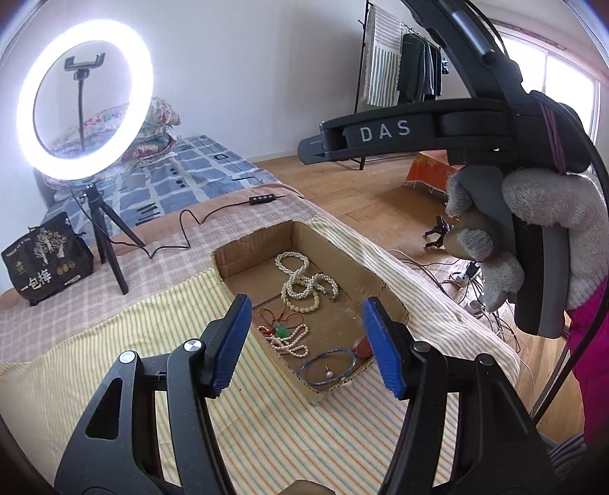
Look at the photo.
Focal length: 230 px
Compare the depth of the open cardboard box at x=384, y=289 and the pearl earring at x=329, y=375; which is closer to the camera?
The pearl earring.

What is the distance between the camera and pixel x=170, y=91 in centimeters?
About 109.1 centimetres.

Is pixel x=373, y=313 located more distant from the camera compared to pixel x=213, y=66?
No.

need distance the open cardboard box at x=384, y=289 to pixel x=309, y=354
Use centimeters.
About 13.6 centimetres.

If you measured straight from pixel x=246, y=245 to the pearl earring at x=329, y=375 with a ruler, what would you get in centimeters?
About 23.5 centimetres.

